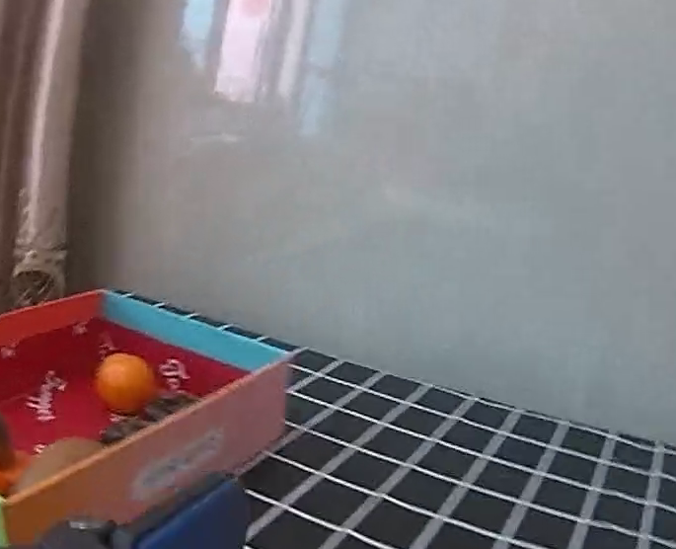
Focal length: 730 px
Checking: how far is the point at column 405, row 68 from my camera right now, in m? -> around 0.633 meters
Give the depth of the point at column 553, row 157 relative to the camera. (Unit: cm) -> around 58.6 centimeters
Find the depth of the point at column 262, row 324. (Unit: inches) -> around 28.6 inches
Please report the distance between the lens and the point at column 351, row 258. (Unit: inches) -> around 26.6 inches
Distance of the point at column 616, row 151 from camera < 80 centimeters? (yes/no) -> yes
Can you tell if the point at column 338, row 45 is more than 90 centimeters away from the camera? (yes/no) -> no
